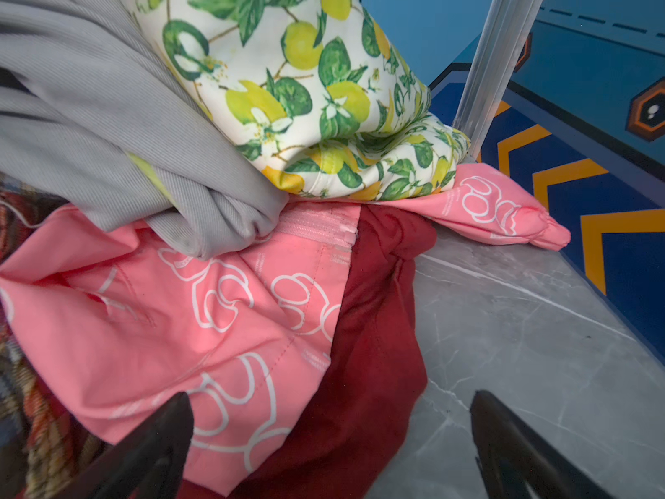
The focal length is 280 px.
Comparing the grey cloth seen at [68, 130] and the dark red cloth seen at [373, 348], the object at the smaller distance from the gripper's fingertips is the dark red cloth.
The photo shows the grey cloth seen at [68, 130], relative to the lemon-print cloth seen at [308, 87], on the left.
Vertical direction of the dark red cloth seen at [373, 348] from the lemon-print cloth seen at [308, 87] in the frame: down
